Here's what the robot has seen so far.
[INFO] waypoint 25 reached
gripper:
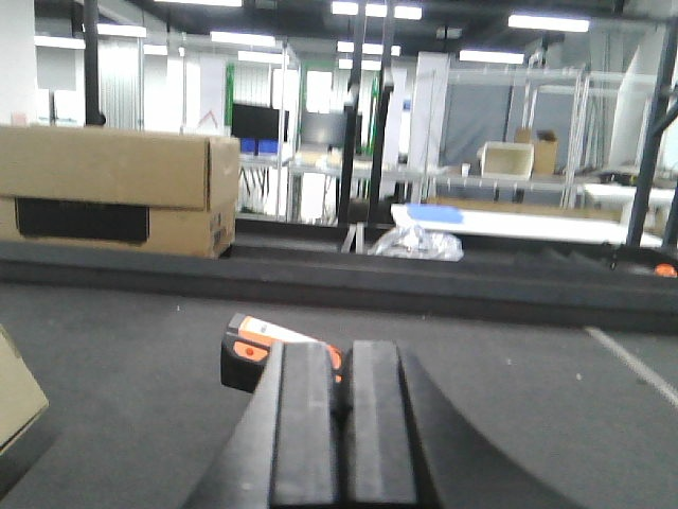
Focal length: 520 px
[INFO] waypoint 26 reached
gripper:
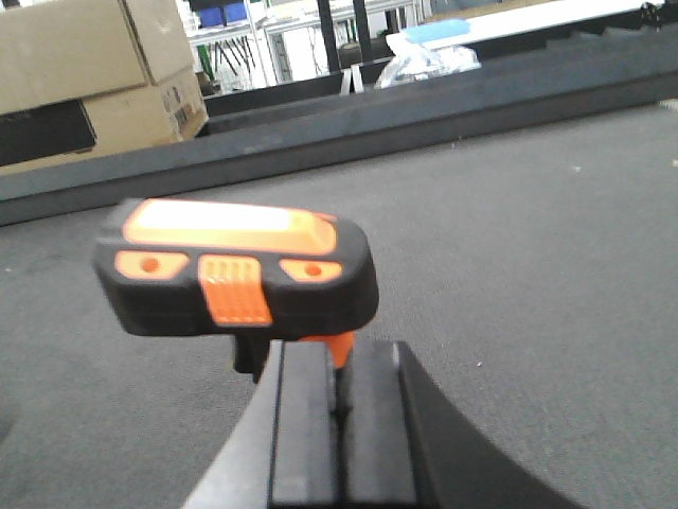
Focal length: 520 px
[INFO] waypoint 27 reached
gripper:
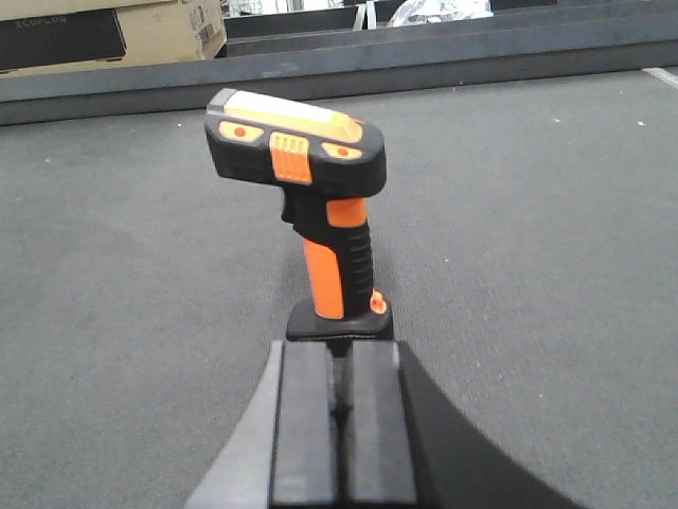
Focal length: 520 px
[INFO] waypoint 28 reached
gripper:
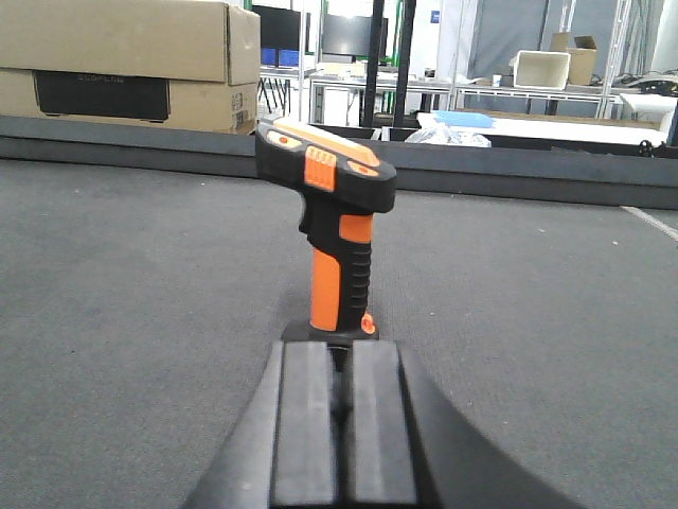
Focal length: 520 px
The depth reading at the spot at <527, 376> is 42 cm.
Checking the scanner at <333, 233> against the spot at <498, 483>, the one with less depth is the spot at <498, 483>.
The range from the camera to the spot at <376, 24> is 182 cm.
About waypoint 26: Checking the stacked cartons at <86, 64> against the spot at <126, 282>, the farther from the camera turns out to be the stacked cartons at <86, 64>.
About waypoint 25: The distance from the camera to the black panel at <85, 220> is 102 cm.
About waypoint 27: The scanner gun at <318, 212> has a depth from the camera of 33 cm.
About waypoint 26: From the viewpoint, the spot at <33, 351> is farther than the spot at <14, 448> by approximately 11 cm.
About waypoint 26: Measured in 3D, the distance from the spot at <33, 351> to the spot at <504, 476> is 54 cm.
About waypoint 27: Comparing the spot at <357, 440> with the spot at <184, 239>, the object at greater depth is the spot at <184, 239>.
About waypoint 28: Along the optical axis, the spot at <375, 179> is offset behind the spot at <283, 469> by 28 cm.
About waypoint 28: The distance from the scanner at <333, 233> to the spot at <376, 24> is 163 cm.
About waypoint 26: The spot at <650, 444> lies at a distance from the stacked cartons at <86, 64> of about 81 cm.
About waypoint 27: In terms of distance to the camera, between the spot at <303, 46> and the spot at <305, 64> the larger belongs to the spot at <303, 46>.
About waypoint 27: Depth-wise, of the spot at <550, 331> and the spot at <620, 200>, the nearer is the spot at <550, 331>.
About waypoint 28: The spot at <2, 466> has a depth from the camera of 31 cm.
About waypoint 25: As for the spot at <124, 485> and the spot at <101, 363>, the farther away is the spot at <101, 363>.
